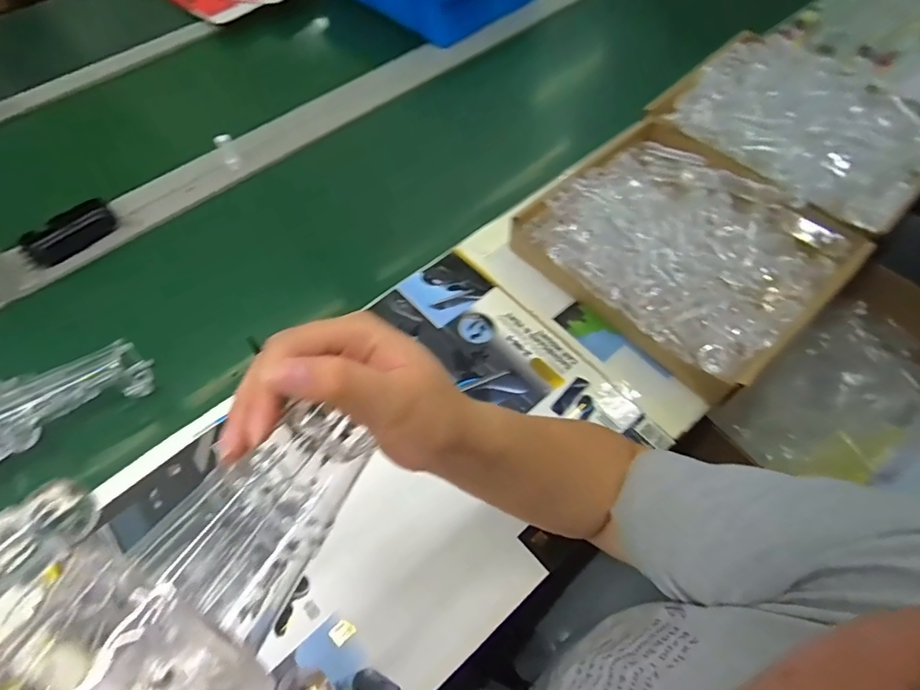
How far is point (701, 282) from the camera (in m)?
0.542
